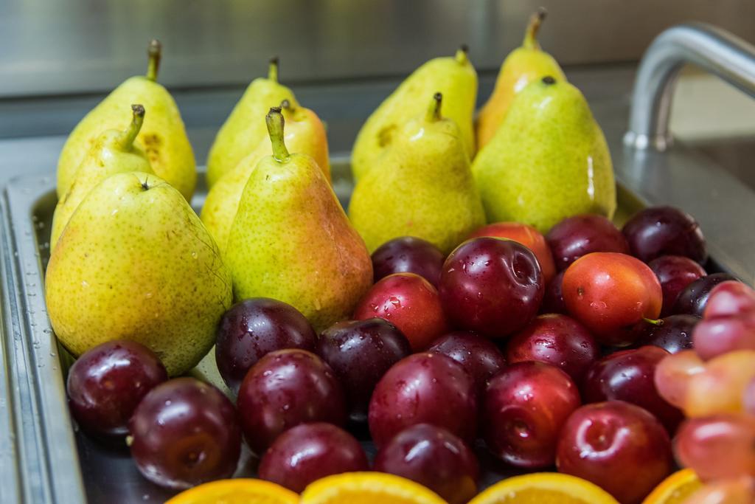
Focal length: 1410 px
Estimate depth: the dark purple plum located at [185, 435]. Report lengths in cm. A rough figure will do.
~62 centimeters

Camera distance of the spot at pixel [440, 302], in cm? A rough figure will do.
~73 centimeters

How far away from the viewer does the green pear located at [296, 239] sit, in cm? A rough figure will do.
~74 centimeters

What depth would a depth sensor at the camera report for the pear stem located at [277, 133], in cm? A rough figure will do.
~74 centimeters

Please give distance of the green pear located at [296, 239] from the pear stem located at [277, 133]. Report lengths in cm. A rough figure will do.
~6 centimeters

Please tell me the depth of the spot at pixel [126, 211] as seen from the camera. Report lengths in cm. A rough figure will do.
~69 centimeters

What's the as-the-crow-flies distance from the spot at pixel [126, 211] to the dark purple plum located at [185, 435], in cm? A rough figure will do.
~13 centimeters

How far from the camera would you say the spot at pixel [82, 218] is, in cm? A rough figure will do.
~70 centimeters

